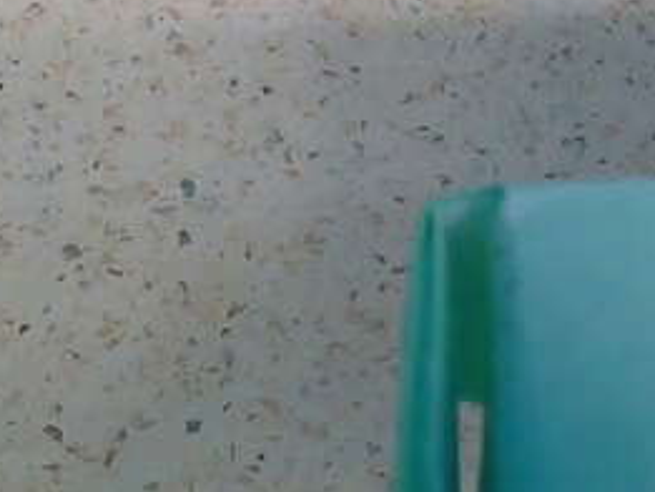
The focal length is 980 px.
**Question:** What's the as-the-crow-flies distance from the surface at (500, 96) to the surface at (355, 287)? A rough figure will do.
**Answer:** approx. 2in

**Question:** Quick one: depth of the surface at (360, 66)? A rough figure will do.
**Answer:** approx. 9in

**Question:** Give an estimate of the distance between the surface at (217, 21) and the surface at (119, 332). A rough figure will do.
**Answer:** approx. 3in

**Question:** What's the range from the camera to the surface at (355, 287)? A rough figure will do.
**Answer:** approx. 8in

